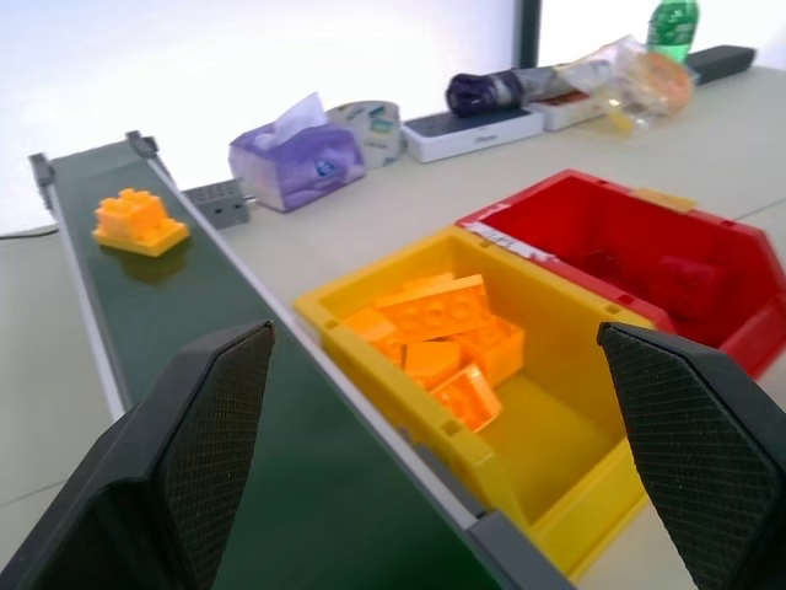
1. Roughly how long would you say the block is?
about 6.2 centimeters
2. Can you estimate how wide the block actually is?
about 4.3 centimeters
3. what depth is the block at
about 32.2 centimeters
